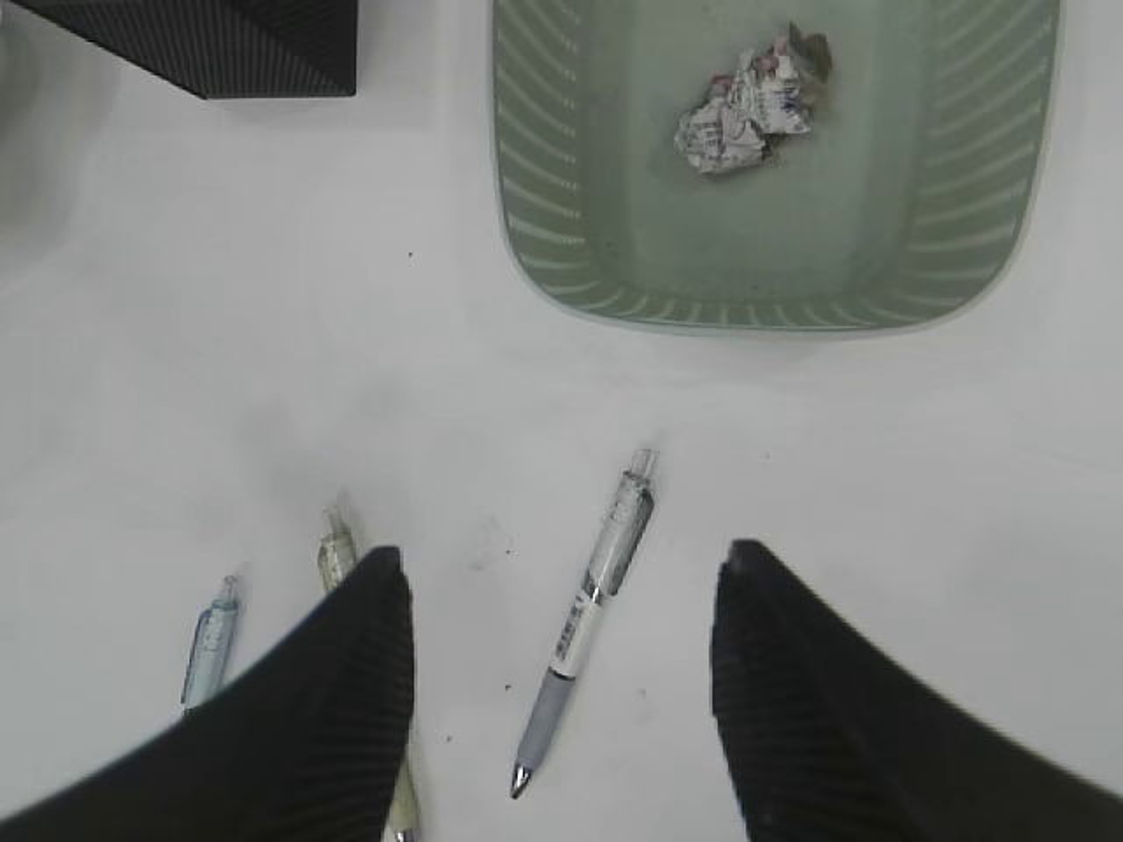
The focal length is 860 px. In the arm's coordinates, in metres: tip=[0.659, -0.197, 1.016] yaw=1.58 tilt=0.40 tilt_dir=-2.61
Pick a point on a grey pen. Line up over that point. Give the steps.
Grey pen: pixel (216, 623)
Going straight down, the gripper lands at: (662, 402)
Offset right in the picture ≈ -0.189 m
Offset up in the picture ≈ -0.096 m
Picture right, in the arm's axes = (cos(yaw), sin(yaw)) = (cos(1.58), sin(1.58)) = (-0.009, 1.000)
Picture up, in the arm's axes = (-sin(yaw), cos(yaw)) = (-1.000, -0.009)
Move = offset right × picture right + offset up × picture up = -0.189 × (-0.009, 1.000) + (-0.096) × (-1.000, -0.009) = (0.098, -0.188) m
New position = tip + move = (0.659, -0.197) + (0.098, -0.188) = (0.757, -0.385) m
Length of the move = √(0.098² + (-0.188)²) = 0.212 m
Lined up already (within 0.02 m)? 0.212 ≥ 0.02, so no
